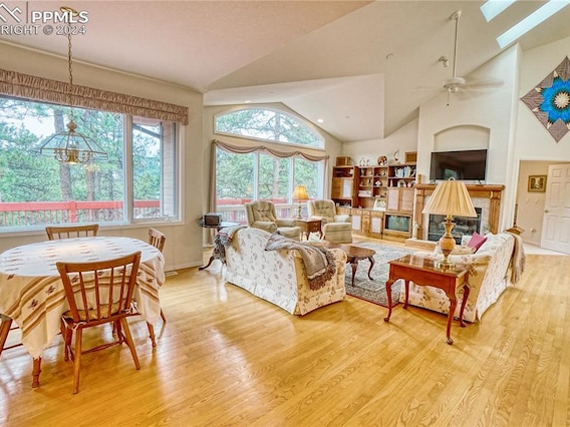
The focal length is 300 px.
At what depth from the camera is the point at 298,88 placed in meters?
5.72

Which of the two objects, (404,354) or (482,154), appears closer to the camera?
(404,354)

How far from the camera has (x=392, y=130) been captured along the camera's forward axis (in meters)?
7.96

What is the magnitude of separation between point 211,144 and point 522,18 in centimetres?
582

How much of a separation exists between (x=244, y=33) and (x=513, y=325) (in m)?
3.86

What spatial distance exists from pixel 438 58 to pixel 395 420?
18.6ft

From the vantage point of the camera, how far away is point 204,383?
203 cm

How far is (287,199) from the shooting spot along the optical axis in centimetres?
805

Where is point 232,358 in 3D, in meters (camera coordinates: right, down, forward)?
(-0.41, 1.12, 2.33)

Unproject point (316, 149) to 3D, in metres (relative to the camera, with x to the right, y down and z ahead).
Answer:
(0.89, -1.80, 8.48)

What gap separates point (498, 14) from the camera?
450 cm

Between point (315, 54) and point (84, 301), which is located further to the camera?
point (315, 54)

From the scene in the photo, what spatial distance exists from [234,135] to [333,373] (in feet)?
18.0

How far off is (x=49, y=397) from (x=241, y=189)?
17.8ft

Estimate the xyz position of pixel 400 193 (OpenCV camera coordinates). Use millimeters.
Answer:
(2894, -492, 7534)

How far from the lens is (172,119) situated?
169 inches

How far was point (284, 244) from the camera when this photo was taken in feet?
9.79

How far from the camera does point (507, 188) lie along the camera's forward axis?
19.8ft

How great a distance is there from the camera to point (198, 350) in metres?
2.42

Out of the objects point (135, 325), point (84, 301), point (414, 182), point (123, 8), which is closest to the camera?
point (84, 301)

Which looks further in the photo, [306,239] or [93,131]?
[306,239]

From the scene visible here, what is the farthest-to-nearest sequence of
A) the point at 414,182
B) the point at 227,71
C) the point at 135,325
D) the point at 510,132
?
the point at 414,182, the point at 510,132, the point at 227,71, the point at 135,325

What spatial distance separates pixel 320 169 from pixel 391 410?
7.41m
